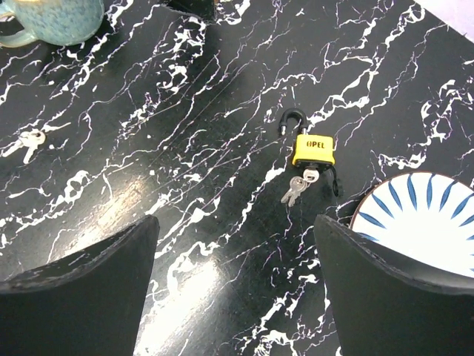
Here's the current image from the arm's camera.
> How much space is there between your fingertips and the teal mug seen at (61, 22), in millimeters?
about 357 mm
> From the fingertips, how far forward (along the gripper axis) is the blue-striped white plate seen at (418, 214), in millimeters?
about 120 mm
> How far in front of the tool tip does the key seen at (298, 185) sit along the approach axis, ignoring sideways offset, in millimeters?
about 155 mm
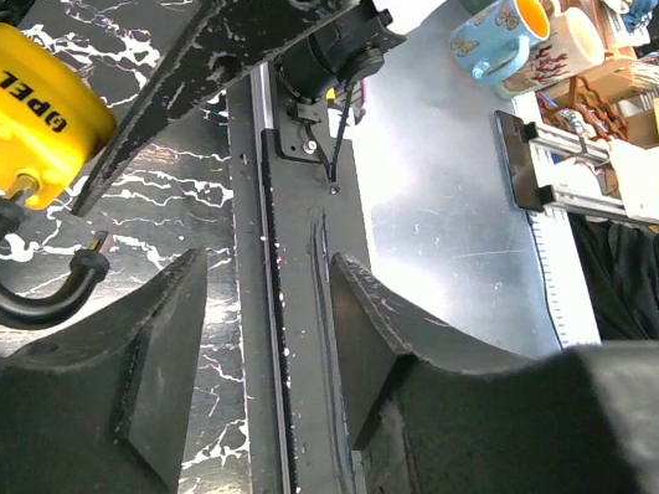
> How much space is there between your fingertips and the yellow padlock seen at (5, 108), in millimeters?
about 86 mm
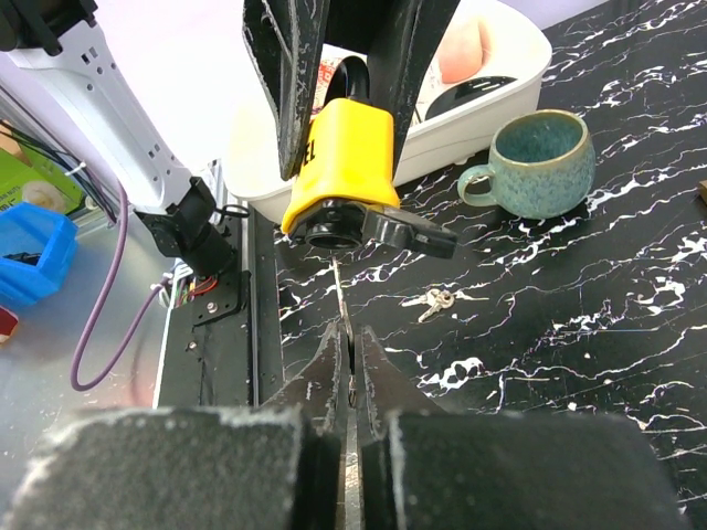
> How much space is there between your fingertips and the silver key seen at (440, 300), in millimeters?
about 325 mm
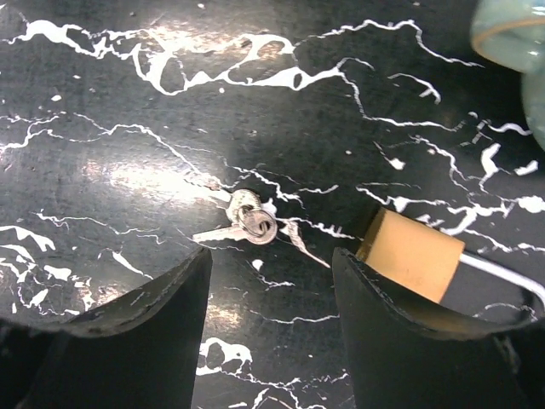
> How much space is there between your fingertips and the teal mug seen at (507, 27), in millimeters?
about 115 mm
